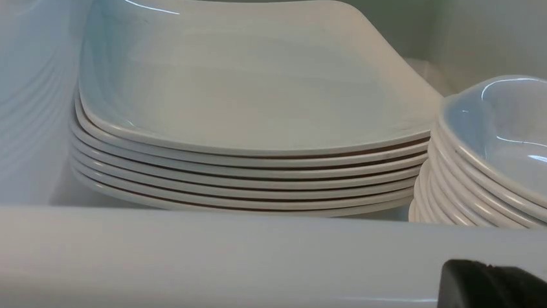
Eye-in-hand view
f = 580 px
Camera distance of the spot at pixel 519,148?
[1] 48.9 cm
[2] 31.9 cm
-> [2] 31.9 cm
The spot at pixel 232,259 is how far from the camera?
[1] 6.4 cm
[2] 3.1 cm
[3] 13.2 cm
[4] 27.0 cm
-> [3] 13.2 cm
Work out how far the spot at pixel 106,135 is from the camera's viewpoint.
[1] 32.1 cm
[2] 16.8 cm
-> [1] 32.1 cm
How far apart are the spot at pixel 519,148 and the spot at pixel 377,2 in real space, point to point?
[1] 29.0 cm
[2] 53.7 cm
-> [1] 29.0 cm
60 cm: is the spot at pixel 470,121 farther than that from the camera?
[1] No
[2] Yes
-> [1] No
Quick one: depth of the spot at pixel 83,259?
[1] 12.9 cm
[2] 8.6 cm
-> [1] 12.9 cm
